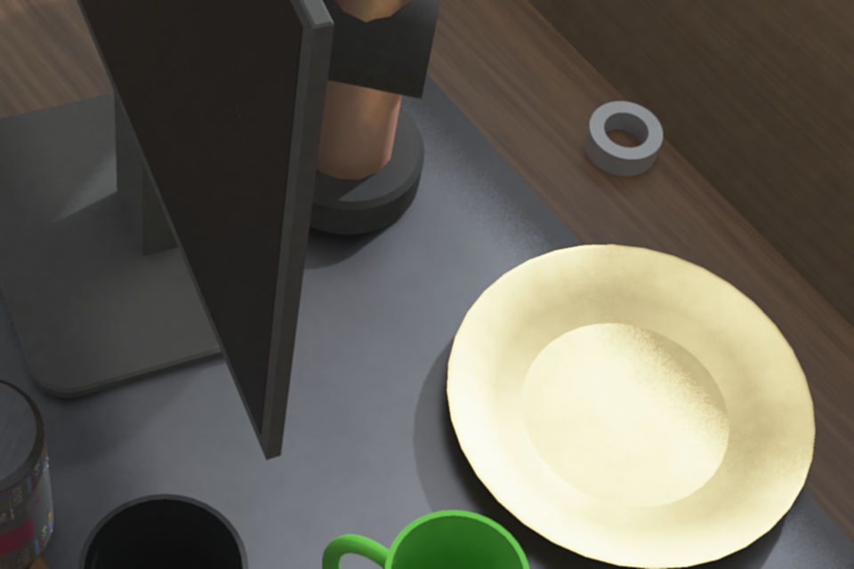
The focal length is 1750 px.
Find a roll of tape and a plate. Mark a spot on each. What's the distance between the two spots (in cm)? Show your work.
Roll of tape: pixel (615, 153), depth ≈ 120.7 cm
Plate: pixel (631, 406), depth ≈ 110.9 cm
Gap in the image plane ≈ 16.8 cm
Depth gap = 120.7 - 110.9 = 9.8 cm
Total distance = sqrt(gap in the image plane^2 + depth gap^2) = sqrt(16.8^2 + 9.8^2) = 19.4 cm
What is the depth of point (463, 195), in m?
1.193
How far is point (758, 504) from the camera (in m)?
1.065
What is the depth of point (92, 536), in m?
0.902
